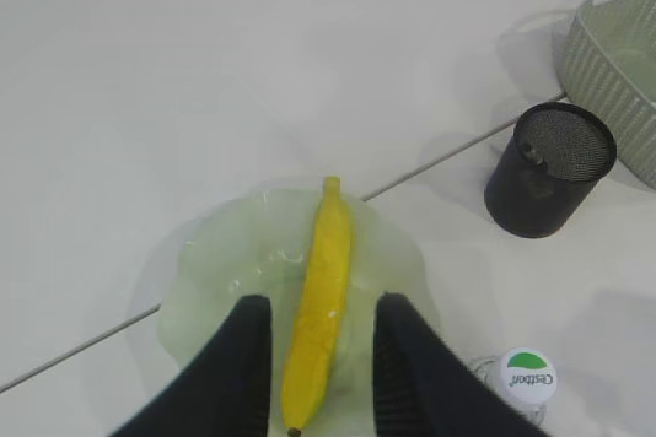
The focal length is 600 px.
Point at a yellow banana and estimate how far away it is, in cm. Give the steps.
Pixel: (320, 311)
Opposite edges: (300, 304), (343, 313)
Size in the image = sqrt((343 - 300)^2 + (313 - 304)^2) = 44 px
Real size ≈ 3.7 cm
Depth = focal length * real size / size in the image = 600 * 3.7 / 44 = 50.5 cm
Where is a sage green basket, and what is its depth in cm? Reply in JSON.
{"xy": [634, 49], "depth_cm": 69.1}
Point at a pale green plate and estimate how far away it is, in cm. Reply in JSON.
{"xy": [249, 248], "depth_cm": 53.4}
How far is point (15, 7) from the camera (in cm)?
72.0
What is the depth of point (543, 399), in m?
0.326
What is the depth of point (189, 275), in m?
0.497
